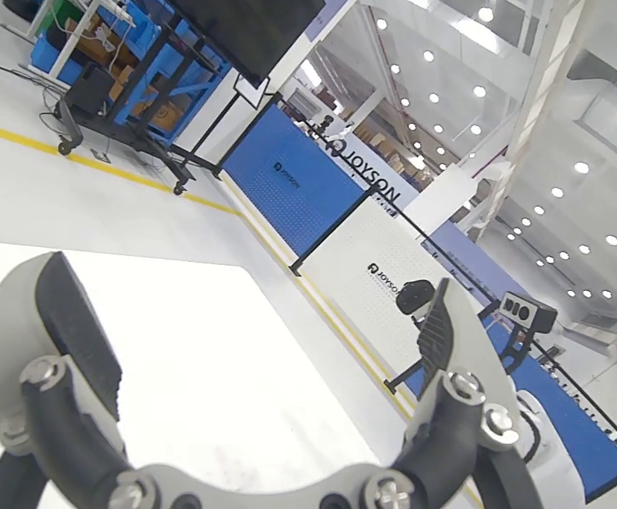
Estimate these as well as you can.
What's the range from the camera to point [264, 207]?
386 centimetres
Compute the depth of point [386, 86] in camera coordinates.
848 centimetres
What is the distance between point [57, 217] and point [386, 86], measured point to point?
837 centimetres
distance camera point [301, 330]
284 centimetres
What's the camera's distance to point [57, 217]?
158 centimetres
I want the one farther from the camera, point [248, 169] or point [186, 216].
point [248, 169]
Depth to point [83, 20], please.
242 centimetres
